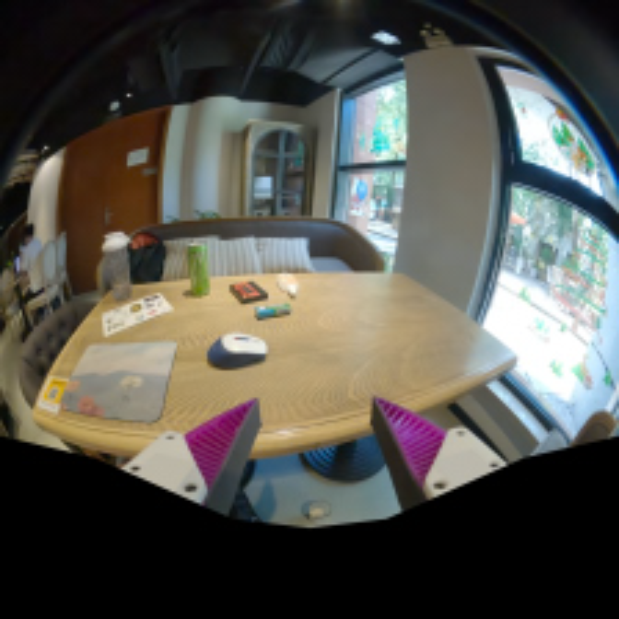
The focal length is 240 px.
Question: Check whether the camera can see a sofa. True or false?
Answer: True

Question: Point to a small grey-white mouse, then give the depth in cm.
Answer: (244, 349), 40.8 cm

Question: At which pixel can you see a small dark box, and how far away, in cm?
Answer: (250, 291), 66.5 cm

